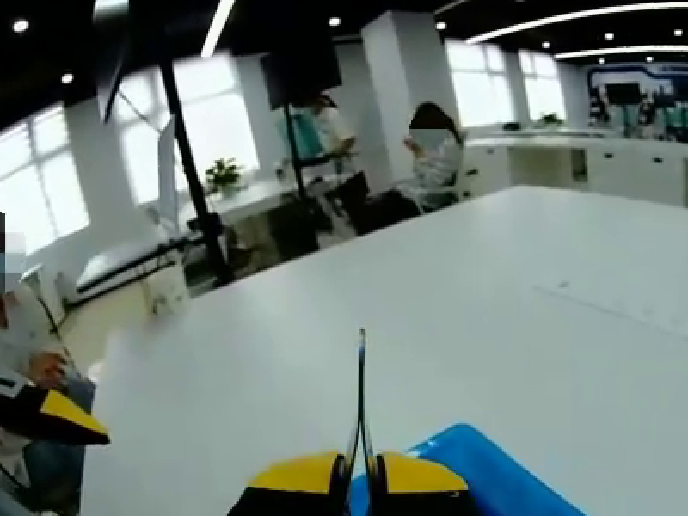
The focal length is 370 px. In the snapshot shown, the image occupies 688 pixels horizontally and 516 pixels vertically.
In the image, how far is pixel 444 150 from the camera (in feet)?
6.414

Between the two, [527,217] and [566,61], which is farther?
[566,61]

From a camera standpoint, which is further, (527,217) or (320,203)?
(320,203)

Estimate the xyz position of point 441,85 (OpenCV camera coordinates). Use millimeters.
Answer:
(1109, -2027, 3784)

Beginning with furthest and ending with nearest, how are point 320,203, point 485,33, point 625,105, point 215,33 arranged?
1. point 485,33
2. point 625,105
3. point 215,33
4. point 320,203

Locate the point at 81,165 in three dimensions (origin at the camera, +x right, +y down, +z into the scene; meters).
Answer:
(-3.026, -1.106, 3.302)

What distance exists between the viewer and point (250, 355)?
0.420 metres

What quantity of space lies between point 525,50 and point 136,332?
6.780 m

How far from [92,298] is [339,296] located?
4388mm

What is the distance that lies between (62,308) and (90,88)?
2.609m

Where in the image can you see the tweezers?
[362,394]

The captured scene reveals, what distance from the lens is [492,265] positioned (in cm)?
51.8

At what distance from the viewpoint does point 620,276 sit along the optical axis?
395 mm

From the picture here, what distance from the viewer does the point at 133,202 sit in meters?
3.660

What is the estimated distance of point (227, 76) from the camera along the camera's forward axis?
3.872m

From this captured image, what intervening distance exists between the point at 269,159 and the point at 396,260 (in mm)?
3987

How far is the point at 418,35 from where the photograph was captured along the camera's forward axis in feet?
11.543

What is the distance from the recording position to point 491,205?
0.865 meters
